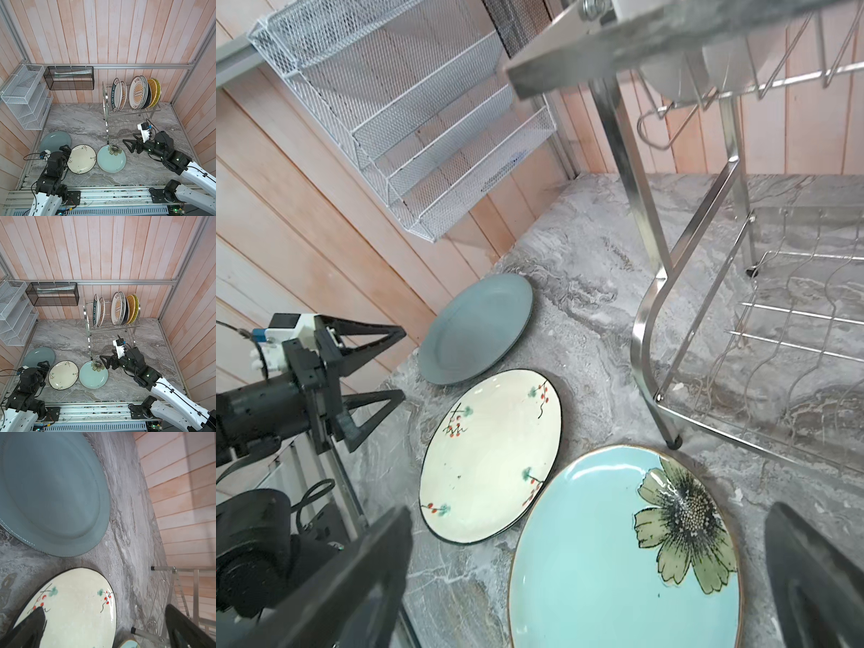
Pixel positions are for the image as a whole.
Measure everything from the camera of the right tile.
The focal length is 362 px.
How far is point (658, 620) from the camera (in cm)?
28.1
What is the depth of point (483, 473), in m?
0.434
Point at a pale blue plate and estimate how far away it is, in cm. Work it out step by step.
Pixel: (599, 560)
Endpoints: (517, 546), (736, 546)
Span in pixels = 736 - 517 = 219 px
Real span ≈ 19.8 cm
Depth = focal length · real span / span in pixels = 362 · 19.8 / 219 = 32.7 cm
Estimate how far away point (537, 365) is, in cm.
52.2
